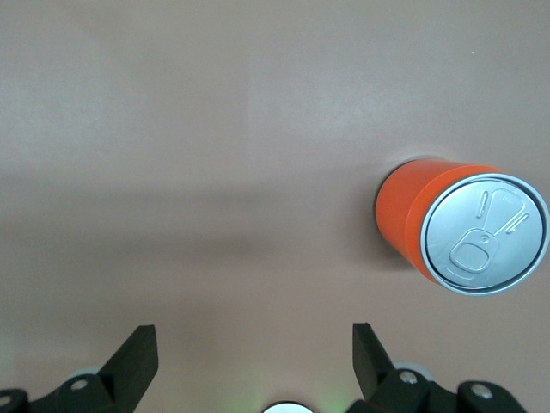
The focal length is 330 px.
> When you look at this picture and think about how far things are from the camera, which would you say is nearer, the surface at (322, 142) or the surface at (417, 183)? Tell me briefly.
It looks like the surface at (417, 183) is nearer.
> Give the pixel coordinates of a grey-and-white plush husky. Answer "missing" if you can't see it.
missing
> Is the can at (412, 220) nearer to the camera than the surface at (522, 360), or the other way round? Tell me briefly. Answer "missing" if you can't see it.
The nearer one is the can at (412, 220).
